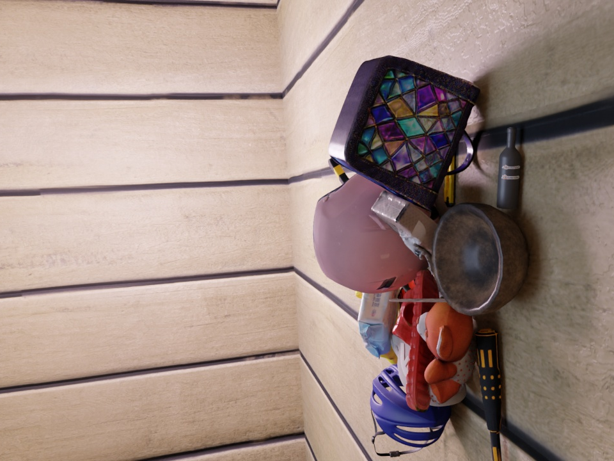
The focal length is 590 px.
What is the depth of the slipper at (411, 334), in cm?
100.9
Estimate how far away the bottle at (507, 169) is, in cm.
82.6
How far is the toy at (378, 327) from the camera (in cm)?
135.5
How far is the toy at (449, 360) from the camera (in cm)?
95.6
